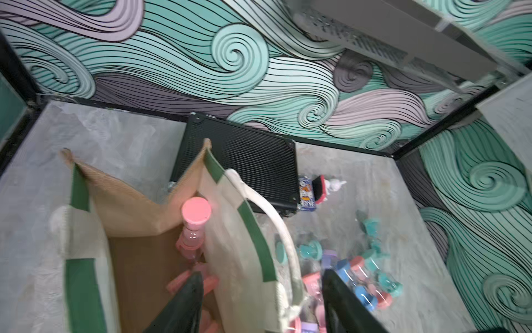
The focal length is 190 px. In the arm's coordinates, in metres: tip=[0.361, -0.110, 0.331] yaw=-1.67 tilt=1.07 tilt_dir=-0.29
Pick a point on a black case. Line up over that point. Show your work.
Black case: at (250, 150)
Going straight down, the gripper lands at: (205, 291)
Offset right in the image ≈ 0.060 m
Offset up in the image ≈ 0.284 m
Image right, in the arm's axes = (cos(yaw), sin(yaw)) = (cos(-1.67), sin(-1.67)) = (-0.099, -0.995)
Image up, in the arm's axes = (-sin(yaw), cos(yaw)) = (0.995, -0.099)
Move = offset right × image right + offset up × image up = 0.060 × (-0.099, -0.995) + 0.284 × (0.995, -0.099) = (0.277, -0.088) m
Goal = tip + move = (0.361, -0.110) + (0.277, -0.088) = (0.638, -0.198) m
Distance to move = √(0.277² + (-0.088)²) = 0.291 m
Lined up before the move (within 0.02 m)? 0.291 ≥ 0.02, so no
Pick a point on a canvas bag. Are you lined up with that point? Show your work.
Canvas bag: at (102, 296)
Going straight down, the gripper lands at: (205, 291)
Offset right in the image ≈ -0.105 m
Offset up in the image ≈ -0.007 m
Image right, in the arm's axes = (cos(yaw), sin(yaw)) = (cos(-1.67), sin(-1.67)) = (-0.099, -0.995)
Image up, in the arm's axes = (-sin(yaw), cos(yaw)) = (0.995, -0.099)
Move = offset right × image right + offset up × image up = -0.105 × (-0.099, -0.995) + (-0.007) × (0.995, -0.099) = (0.003, 0.105) m
Goal = tip + move = (0.361, -0.110) + (0.003, 0.105) = (0.364, -0.005) m
Distance to move = √(0.003² + 0.105²) = 0.105 m
Lined up (within 0.02 m)? 0.105 ≥ 0.02, so no
